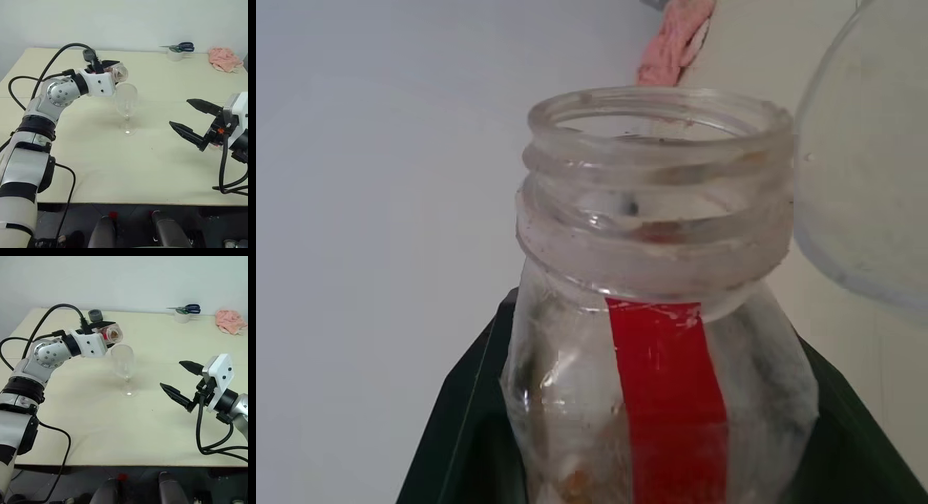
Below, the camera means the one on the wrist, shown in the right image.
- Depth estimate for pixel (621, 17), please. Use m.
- around 0.808 meters
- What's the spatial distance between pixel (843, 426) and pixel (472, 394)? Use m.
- around 0.058 meters
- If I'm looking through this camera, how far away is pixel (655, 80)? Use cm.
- around 67.2 centimeters
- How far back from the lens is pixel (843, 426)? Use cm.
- around 6.4 centimeters
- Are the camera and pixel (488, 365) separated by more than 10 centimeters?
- no
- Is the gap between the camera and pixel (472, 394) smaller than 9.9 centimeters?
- yes
